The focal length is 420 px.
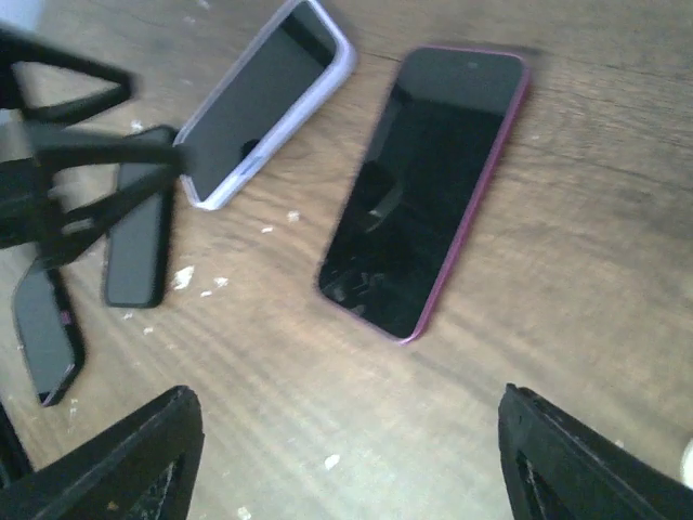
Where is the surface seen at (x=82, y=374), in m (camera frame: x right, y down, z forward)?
(-0.241, 0.105, 0.385)

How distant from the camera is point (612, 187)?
17.4 centimetres

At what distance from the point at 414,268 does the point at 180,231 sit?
206 millimetres

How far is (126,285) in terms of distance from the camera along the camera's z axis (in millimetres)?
343

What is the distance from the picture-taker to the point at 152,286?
12.69 inches

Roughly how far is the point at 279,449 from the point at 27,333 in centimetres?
34.1

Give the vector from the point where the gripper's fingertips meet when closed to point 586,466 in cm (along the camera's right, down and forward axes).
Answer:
(3.8, -0.1, -2.7)

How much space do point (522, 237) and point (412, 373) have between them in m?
0.084

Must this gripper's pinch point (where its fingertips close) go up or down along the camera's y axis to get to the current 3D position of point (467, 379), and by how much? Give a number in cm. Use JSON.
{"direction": "down", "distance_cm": 2.1}

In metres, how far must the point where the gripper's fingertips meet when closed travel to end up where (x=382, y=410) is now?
0.130

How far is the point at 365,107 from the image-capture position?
25.0cm

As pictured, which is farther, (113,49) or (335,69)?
(113,49)

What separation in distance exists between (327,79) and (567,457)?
236 millimetres

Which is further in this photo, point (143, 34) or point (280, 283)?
point (143, 34)

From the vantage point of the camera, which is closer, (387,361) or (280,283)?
(387,361)

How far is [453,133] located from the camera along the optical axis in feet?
0.677

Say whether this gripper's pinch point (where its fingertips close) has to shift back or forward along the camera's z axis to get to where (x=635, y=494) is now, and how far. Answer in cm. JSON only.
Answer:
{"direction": "back", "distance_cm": 3.7}

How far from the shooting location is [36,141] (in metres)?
0.174

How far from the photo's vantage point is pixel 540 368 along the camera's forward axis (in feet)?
0.586

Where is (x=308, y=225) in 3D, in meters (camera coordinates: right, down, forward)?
(-0.022, -0.021, 0.261)

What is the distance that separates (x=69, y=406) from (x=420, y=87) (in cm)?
40.9

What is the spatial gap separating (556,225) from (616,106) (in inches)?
2.18

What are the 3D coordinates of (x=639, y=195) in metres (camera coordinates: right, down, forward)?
(0.118, -0.026, 0.168)

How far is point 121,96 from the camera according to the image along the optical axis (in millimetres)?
258

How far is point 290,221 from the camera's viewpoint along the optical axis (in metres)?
0.269

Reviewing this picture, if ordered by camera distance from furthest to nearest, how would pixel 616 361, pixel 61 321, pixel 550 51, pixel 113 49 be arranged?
pixel 113 49 > pixel 61 321 > pixel 550 51 > pixel 616 361

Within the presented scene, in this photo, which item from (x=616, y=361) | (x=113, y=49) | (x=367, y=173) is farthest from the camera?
(x=113, y=49)
